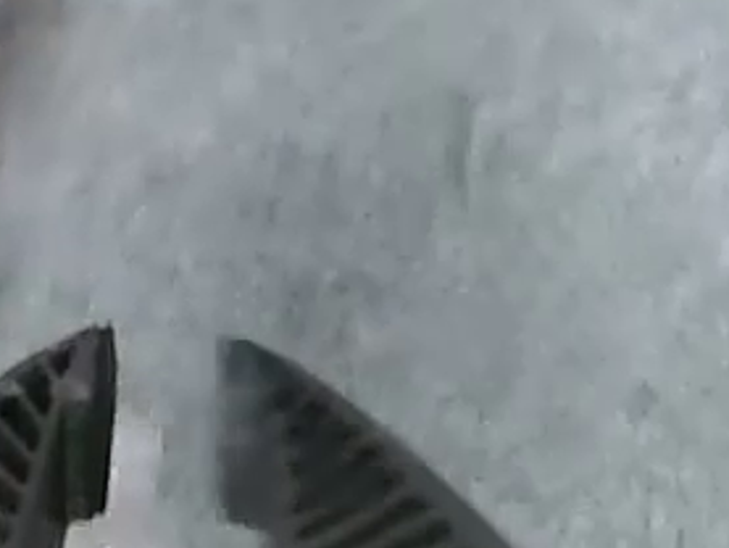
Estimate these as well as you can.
> how about the spot at pixel (727, 114), is it farther than 20 cm from the camera
Options: No | Yes
Yes
> Q: distance between the spot at pixel (556, 61) and the spot at pixel (580, 491)?
Options: 6.5 cm | 19.7 cm | 3.8 cm | 11.3 cm
11.3 cm
> So how much further back is the spot at pixel (580, 491) than the spot at pixel (51, 48), then?
Options: 1.2 cm | 9.3 cm | 2.4 cm | 4.7 cm
4.7 cm
> Could you tell me how far apart the spot at pixel (511, 14) and the spot at pixel (177, 212) really are?
Options: 16.6 cm | 11.2 cm
11.2 cm
> Report the depth value at the spot at pixel (111, 156).
Options: 38.6 cm | 19.0 cm | 27.1 cm
27.1 cm
> Tell me the distance between the spot at pixel (111, 156) and the spot at pixel (51, 48).
Options: 6.7 cm | 4.4 cm | 2.9 cm
2.9 cm
